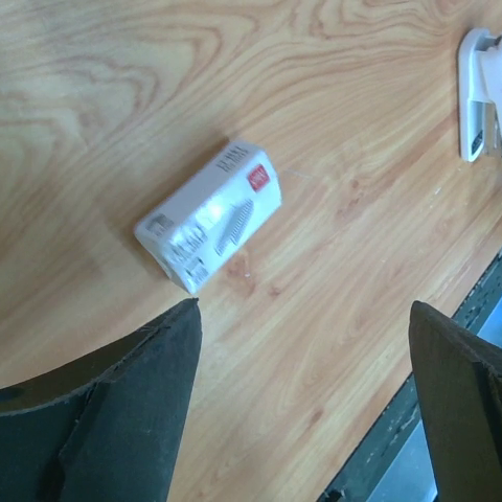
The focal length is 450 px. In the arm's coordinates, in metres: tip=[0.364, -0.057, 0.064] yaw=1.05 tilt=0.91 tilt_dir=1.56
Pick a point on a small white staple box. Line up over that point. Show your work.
Small white staple box: pixel (208, 229)
Where the gripper would land: (220, 264)
Error right in the image ≈ -0.006 m
Error up in the image ≈ 0.017 m
Image right, in the arm's axes = (cos(yaw), sin(yaw)) = (cos(1.05), sin(1.05)) = (0.498, 0.867)
Image up, in the arm's axes = (-sin(yaw), cos(yaw)) = (-0.867, 0.498)
Move = error right × image right + error up × image up = -0.006 × (0.498, 0.867) + 0.017 × (-0.867, 0.498) = (-0.018, 0.003) m
New position = tip + move = (0.364, -0.057) + (-0.018, 0.003) = (0.346, -0.054) m
Length of the move = √((-0.018)² + 0.003²) = 0.018 m
Lined up before the move (within 0.02 m)? 0.018 < 0.02, so yes
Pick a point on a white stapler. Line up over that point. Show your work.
White stapler: pixel (500, 94)
Where the gripper would land: (220, 264)
Error right in the image ≈ 0.232 m
Error up in the image ≈ 0.040 m
Image right, in the arm's axes = (cos(yaw), sin(yaw)) = (cos(1.05), sin(1.05)) = (0.498, 0.867)
Image up, in the arm's axes = (-sin(yaw), cos(yaw)) = (-0.867, 0.498)
Move = error right × image right + error up × image up = 0.232 × (0.498, 0.867) + 0.040 × (-0.867, 0.498) = (0.081, 0.221) m
New position = tip + move = (0.364, -0.057) + (0.081, 0.221) = (0.445, 0.164) m
Length of the move = √(0.081² + 0.221²) = 0.235 m
Lined up before the move (within 0.02 m)? 0.235 ≥ 0.02, so no
